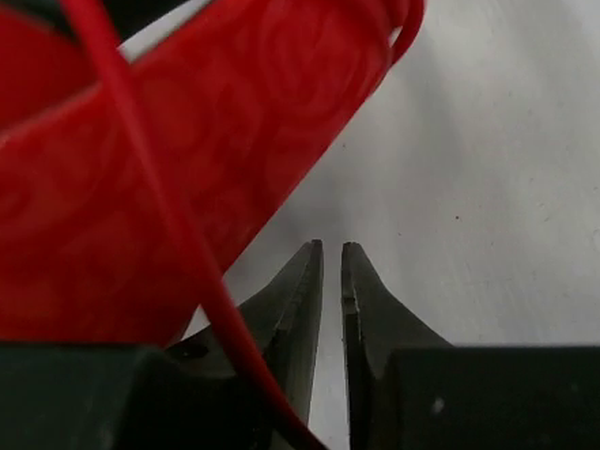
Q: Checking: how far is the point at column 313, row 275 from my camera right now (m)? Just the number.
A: 0.135
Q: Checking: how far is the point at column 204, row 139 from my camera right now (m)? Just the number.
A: 0.086
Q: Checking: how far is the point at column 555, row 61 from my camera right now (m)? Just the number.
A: 0.167
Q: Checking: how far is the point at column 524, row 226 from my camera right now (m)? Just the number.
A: 0.167
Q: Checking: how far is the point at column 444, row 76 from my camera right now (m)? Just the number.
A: 0.185
